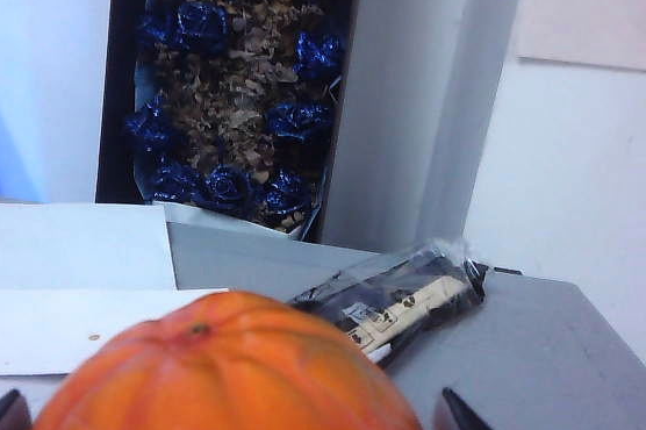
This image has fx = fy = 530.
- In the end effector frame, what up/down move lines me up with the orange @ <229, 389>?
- up by 1.6 cm
